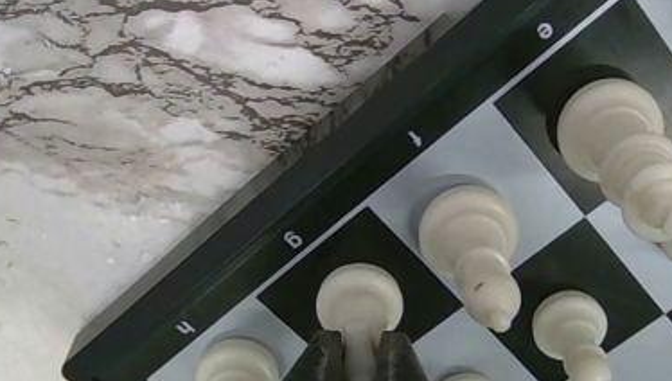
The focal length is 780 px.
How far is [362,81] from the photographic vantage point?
16.4 cm

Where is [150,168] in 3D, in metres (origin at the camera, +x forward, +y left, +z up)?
(0.172, 0.040, 0.004)

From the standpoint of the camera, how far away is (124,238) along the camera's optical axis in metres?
0.18

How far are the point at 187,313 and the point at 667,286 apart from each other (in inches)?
4.07

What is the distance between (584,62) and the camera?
0.473ft

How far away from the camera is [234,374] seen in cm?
16.9

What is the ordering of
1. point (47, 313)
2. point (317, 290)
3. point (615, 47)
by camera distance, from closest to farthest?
point (615, 47)
point (317, 290)
point (47, 313)

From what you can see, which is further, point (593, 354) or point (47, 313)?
point (47, 313)

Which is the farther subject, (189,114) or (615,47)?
(189,114)

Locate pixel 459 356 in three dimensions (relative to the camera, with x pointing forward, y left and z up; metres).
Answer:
(0.170, -0.028, -0.037)

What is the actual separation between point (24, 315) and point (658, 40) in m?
0.15

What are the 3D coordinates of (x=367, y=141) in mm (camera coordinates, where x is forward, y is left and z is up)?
(151, -6, 9)

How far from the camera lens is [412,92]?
14.8 cm

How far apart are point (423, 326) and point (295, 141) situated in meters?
0.05

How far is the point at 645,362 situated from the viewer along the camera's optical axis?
0.556ft

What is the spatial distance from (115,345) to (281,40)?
74 millimetres

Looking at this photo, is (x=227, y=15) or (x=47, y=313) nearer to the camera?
(x=227, y=15)

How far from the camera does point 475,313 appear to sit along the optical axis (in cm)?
13.2

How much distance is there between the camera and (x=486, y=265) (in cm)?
13.8

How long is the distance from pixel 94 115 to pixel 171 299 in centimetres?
4.1

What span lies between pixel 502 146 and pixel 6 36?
0.330ft

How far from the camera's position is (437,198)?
15.4 centimetres

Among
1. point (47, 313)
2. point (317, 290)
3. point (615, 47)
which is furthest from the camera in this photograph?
point (47, 313)
